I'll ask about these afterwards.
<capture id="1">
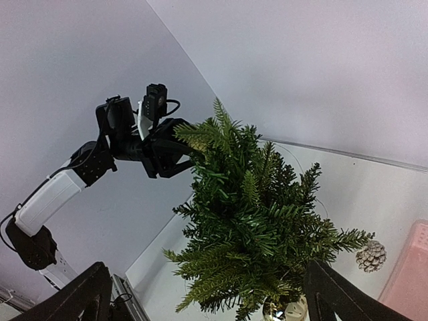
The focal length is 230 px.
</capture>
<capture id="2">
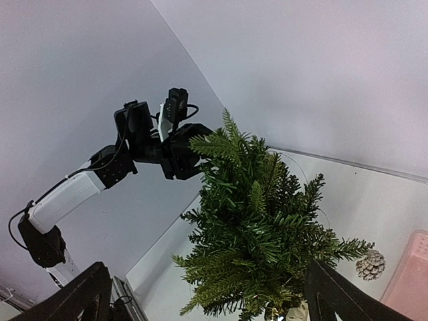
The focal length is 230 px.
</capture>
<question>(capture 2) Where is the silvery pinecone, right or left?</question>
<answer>Right.</answer>
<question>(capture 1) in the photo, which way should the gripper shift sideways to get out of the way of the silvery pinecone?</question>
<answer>Left.</answer>
